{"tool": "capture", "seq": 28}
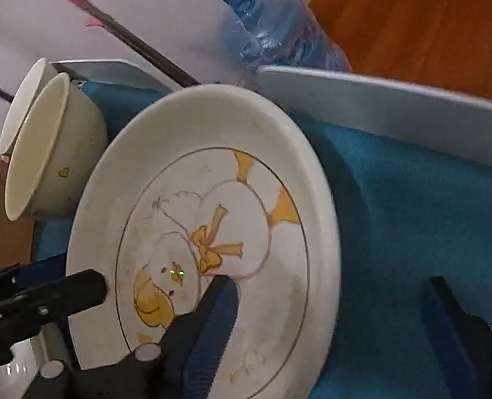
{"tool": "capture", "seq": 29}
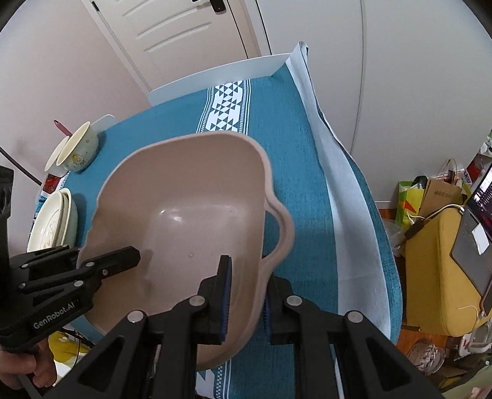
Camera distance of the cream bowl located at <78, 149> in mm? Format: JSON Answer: {"answer_mm": 244}
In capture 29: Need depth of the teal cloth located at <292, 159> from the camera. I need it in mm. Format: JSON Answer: {"answer_mm": 161}
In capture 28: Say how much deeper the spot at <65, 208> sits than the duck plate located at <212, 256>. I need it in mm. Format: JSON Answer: {"answer_mm": 63}
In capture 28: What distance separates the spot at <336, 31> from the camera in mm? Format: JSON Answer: {"answer_mm": 971}
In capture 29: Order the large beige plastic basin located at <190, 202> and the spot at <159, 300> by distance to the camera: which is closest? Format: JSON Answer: {"answer": "spot at <159, 300>"}
